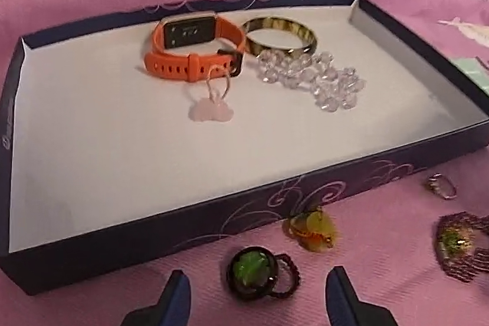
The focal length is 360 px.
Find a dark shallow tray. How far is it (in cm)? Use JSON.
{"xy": [195, 227], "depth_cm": 13.9}
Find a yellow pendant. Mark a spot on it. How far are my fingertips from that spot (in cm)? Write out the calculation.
Where the fingertips would meet: at (256, 280), depth ≈ 13.1 cm
Yellow pendant: at (313, 231), depth ≈ 15.5 cm
Forward = object depth − fingertip depth = 15.5 − 13.1 = 2.4 cm
Right of the fingertips ≈ 2.5 cm
Down from the fingertips ≈ -1.5 cm
Distance = √(forward² + right² + down²) = √(2.4² + 2.5² + (-1.5)²) = 3.8 cm
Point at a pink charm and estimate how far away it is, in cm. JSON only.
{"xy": [211, 102], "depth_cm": 21.2}
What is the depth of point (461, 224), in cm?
17.5
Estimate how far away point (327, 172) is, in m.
0.150
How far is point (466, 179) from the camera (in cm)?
20.0
